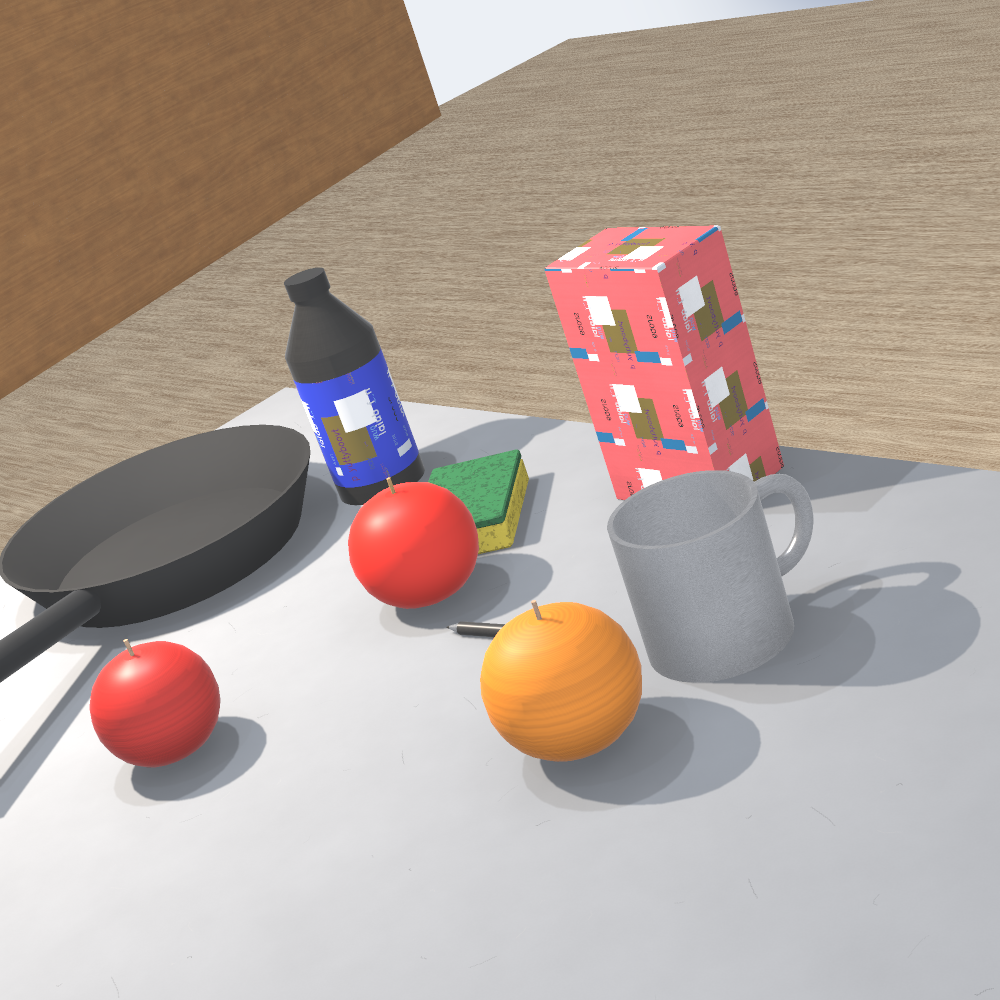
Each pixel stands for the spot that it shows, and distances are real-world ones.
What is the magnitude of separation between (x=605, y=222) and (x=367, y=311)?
696 millimetres

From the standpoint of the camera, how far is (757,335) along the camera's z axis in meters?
3.496

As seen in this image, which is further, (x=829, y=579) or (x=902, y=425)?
(x=902, y=425)

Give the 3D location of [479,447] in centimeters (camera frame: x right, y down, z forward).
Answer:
(-1.5, -3.9, 123.7)

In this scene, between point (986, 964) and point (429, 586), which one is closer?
point (986, 964)

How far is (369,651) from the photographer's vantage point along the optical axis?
1007mm

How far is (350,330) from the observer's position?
3.823 ft

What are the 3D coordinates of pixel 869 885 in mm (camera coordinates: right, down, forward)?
(153, 160, 690)

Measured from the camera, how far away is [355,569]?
101.7 cm

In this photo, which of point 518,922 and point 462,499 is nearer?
point 518,922

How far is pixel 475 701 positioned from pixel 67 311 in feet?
14.451

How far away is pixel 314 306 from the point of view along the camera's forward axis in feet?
3.814

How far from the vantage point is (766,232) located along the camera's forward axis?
13.350ft

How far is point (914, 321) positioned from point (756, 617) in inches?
101.69

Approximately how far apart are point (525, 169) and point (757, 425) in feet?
14.609

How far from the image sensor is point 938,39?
520.5cm

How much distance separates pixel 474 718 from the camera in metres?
0.902
